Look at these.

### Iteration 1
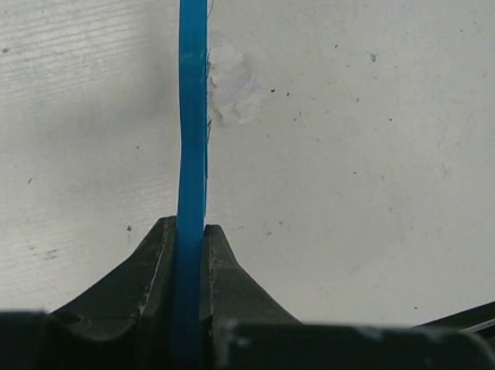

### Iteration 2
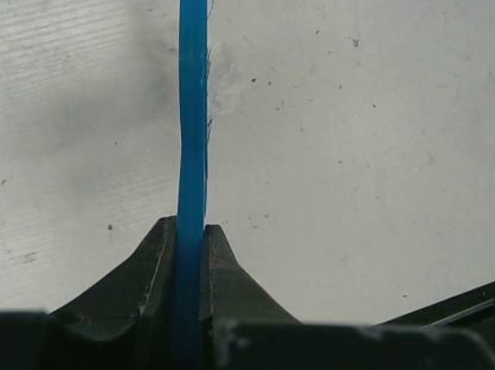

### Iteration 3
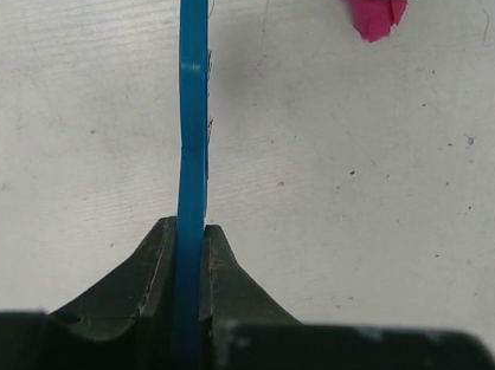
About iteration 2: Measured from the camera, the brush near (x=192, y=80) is 13 centimeters away.
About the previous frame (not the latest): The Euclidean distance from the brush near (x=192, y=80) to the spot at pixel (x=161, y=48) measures 16 centimeters.
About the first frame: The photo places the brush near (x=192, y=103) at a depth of 13 centimeters.
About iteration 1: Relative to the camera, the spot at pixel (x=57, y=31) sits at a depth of 27 centimeters.
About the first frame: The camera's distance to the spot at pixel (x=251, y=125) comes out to 32 centimeters.
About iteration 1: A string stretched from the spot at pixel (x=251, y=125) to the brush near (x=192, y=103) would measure 19 centimeters.
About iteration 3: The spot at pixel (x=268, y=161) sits 30 centimeters from the camera.
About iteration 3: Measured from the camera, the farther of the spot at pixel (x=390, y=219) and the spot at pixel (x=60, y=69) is the spot at pixel (x=390, y=219).
